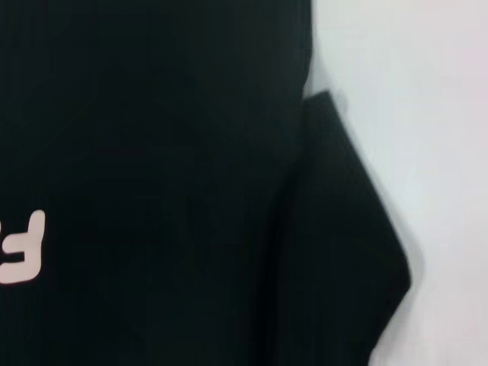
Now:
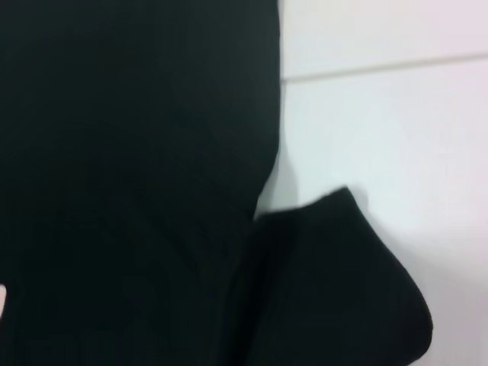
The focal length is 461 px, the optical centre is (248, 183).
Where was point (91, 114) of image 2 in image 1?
[109, 38]
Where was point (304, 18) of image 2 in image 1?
out of view
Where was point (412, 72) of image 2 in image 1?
out of view
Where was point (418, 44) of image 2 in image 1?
out of view
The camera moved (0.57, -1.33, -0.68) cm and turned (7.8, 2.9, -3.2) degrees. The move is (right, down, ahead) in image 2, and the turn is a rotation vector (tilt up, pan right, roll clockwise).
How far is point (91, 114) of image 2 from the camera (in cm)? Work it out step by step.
Same point in image 1: (109, 38)
Lens distortion: small
With the camera's turn undone = (109, 38) rotated by (-7.8, -2.9, 3.2) degrees = (95, 95)
Shift in y = 95 - 114 = -19 px
Pixels from centre = 95 - 183 = -88 px
Depth = (focal length * move down - pixels from centre * move ahead) / shift = (461 * (-1.33) - (-88) * (-0.68)) / (-19) = (-613.13 - 59.84) / (-19) = -672.97 / (-19) = 35.4 cm
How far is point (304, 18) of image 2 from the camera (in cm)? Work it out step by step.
Same point in image 1: out of view, so can't triangulate
Estimated depth ≈ 35.2 cm
